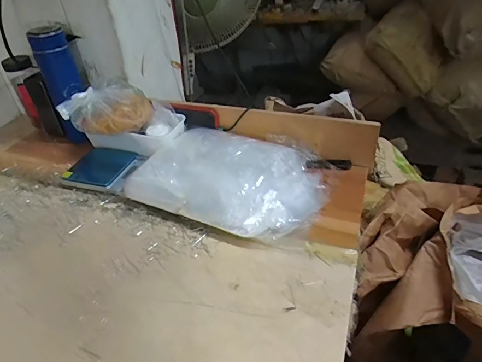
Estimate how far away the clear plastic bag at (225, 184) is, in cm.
58.8
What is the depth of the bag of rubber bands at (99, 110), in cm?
65.2
